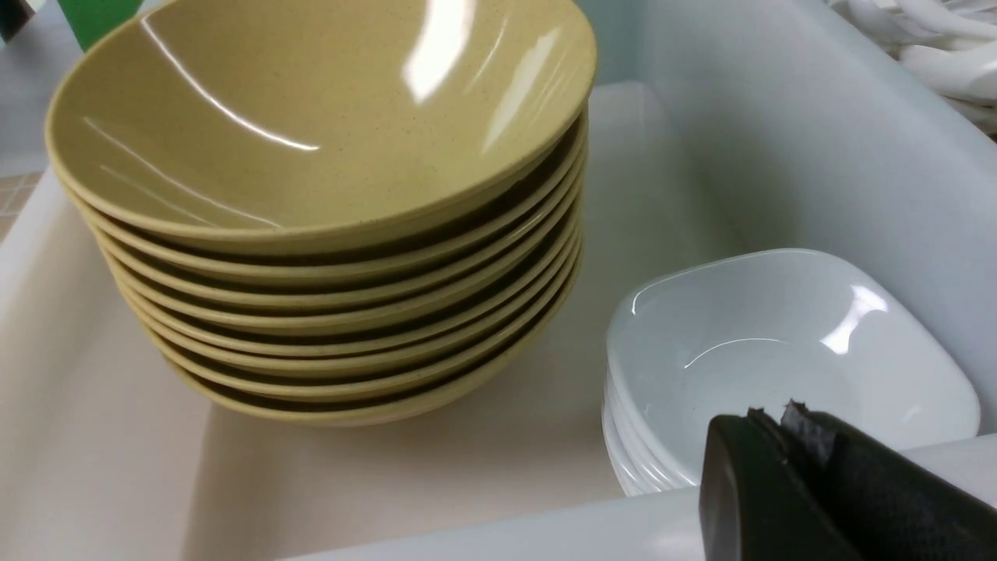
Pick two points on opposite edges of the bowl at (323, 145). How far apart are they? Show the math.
Physical span ≈ 19.3 cm
Edge pixels: (45, 127), (568, 127)
Span in pixels = 568 - 45 = 523 px
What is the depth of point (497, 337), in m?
0.28
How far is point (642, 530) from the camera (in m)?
0.17
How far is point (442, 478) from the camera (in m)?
0.35
